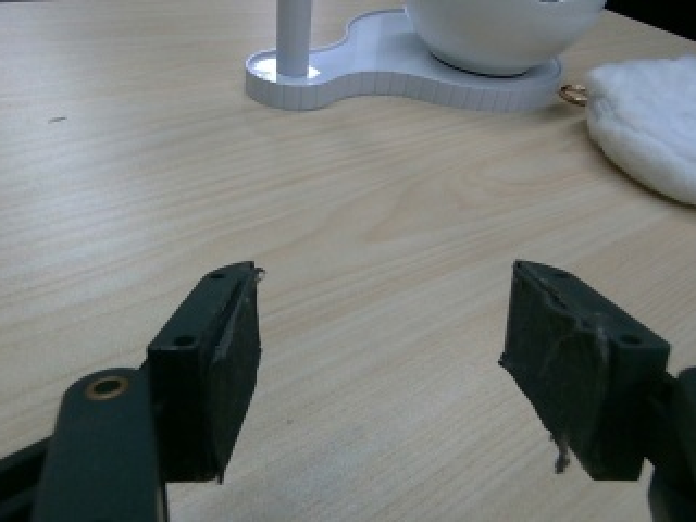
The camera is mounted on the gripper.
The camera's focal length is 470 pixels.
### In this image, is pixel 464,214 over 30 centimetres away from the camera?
No.

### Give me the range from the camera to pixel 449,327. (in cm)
That's 17.3 centimetres.

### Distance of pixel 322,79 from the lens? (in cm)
Around 28.6 centimetres.

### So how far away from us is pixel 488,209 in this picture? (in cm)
Roughly 23.2 centimetres from the viewpoint.

